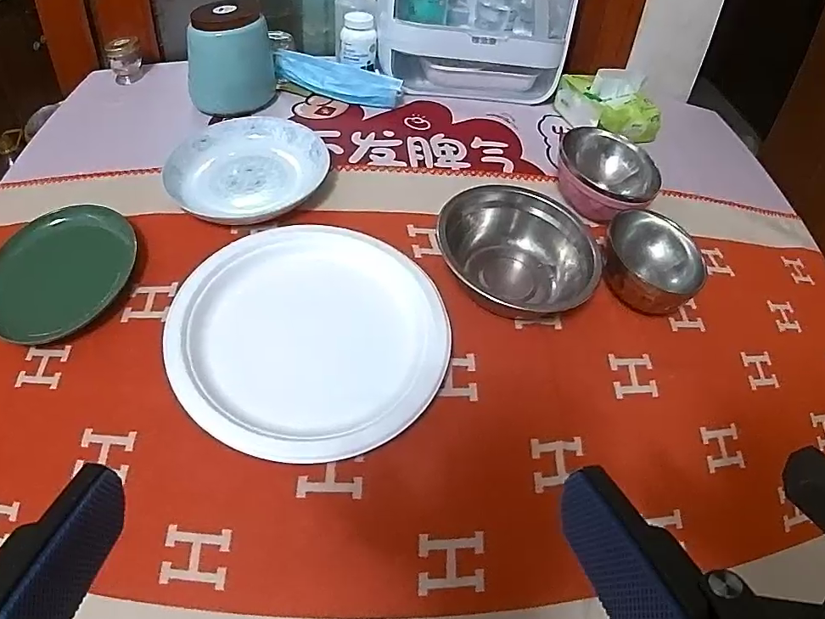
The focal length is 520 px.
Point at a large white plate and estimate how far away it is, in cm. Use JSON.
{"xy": [305, 341], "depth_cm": 42.3}
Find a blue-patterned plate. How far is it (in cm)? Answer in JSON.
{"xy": [245, 169], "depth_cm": 55.3}
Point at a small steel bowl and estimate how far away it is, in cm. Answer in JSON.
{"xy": [655, 261], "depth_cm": 44.5}
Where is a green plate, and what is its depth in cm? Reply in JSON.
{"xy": [58, 273], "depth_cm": 46.7}
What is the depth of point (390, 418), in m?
0.370
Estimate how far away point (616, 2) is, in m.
0.625
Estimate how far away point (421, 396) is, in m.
0.379
